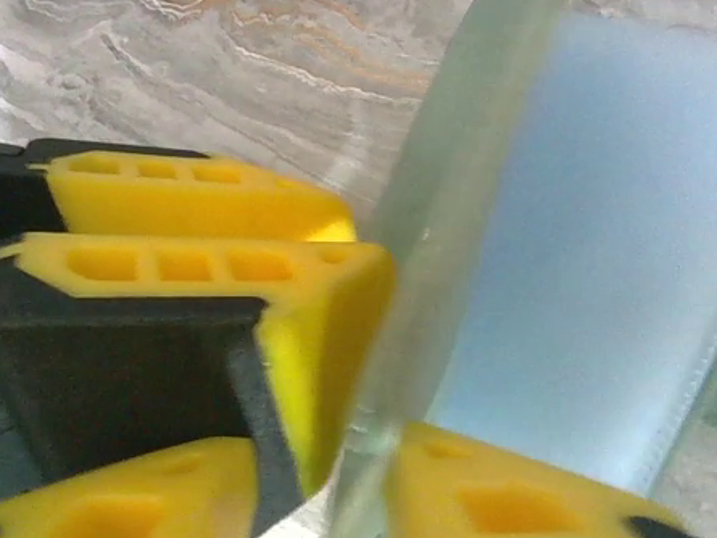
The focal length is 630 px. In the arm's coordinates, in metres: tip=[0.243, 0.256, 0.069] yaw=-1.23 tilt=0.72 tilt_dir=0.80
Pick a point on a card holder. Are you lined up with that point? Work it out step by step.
Card holder: pixel (464, 148)
Going straight down, the gripper lands at: (310, 453)
Gap right in the picture ≈ 0.020 m
Gap up in the picture ≈ 0.057 m
Picture right, in the arm's axes = (cos(yaw), sin(yaw)) = (cos(-1.23), sin(-1.23)) = (0.334, -0.942)
Picture up, in the arm's axes = (-sin(yaw), cos(yaw)) = (0.942, 0.334)
Move = gap right · picture right + gap up · picture up = 0.020 · (0.334, -0.942) + 0.057 · (0.942, 0.334) = (0.060, 0.000) m
Target = tip + move = (0.243, 0.256) + (0.060, 0.000) = (0.303, 0.256) m
Length of the move = √(0.060² + 0.000²) = 0.060 m
Lined up (within 0.02 m)? 0.060 ≥ 0.02, so no
